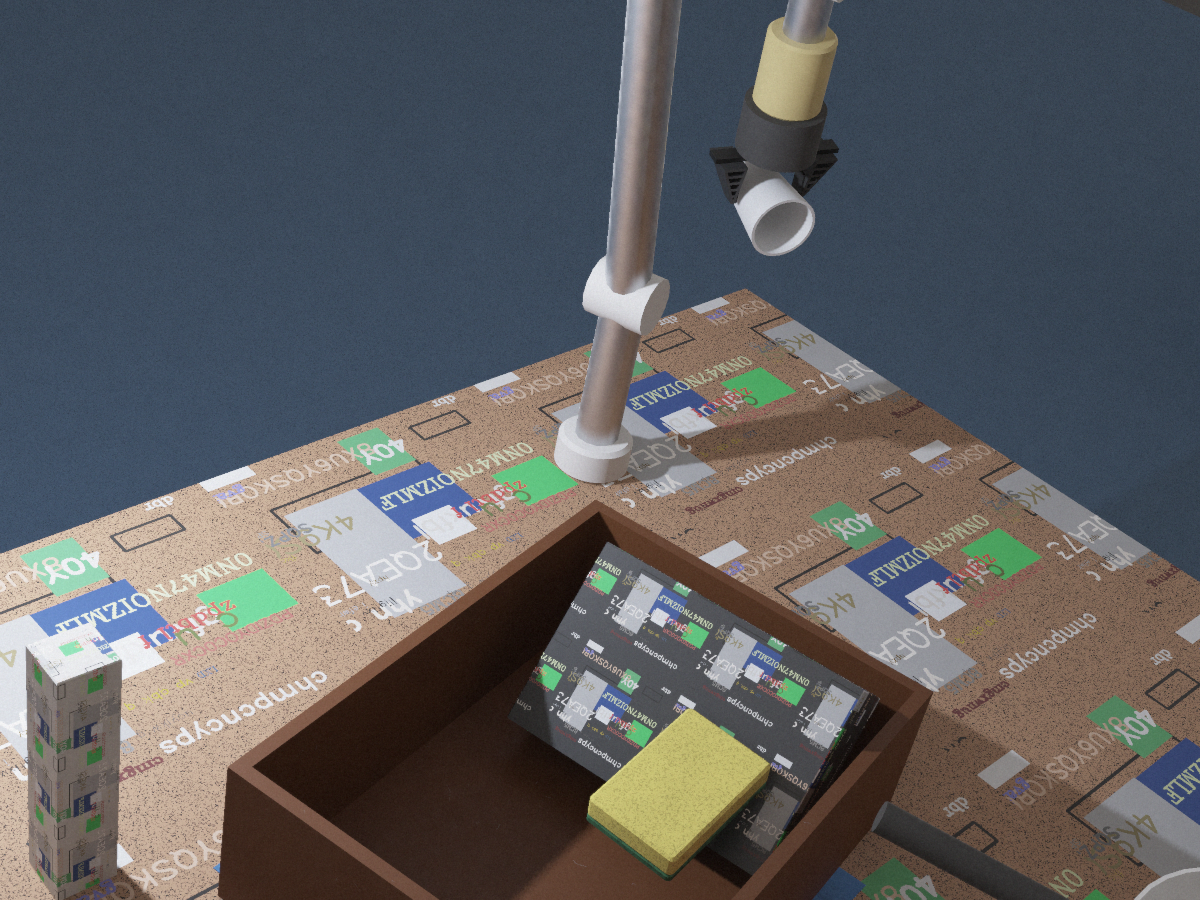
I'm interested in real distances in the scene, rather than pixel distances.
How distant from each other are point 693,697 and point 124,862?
397mm

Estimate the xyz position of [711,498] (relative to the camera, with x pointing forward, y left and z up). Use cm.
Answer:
(159.6, -10.2, -4.5)

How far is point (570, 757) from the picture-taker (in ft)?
4.05

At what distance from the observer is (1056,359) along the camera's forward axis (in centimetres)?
347.0

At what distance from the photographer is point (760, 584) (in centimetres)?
150.5

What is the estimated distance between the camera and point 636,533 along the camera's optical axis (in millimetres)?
1334

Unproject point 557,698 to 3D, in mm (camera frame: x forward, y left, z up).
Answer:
(1246, 30, -178)

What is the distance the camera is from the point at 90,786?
3.509 ft

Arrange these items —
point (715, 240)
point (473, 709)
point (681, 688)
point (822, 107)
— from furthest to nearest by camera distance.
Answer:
point (715, 240), point (822, 107), point (473, 709), point (681, 688)

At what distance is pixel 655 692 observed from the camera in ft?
4.01

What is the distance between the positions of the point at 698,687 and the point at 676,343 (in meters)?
0.66

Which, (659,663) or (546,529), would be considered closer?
(659,663)

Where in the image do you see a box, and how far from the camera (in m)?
[700,663], 1.218 m

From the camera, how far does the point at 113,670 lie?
1.03 meters

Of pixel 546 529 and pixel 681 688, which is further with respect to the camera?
pixel 546 529

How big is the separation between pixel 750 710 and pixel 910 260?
2639 mm

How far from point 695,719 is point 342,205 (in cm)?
244.5

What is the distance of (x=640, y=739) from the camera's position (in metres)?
1.22
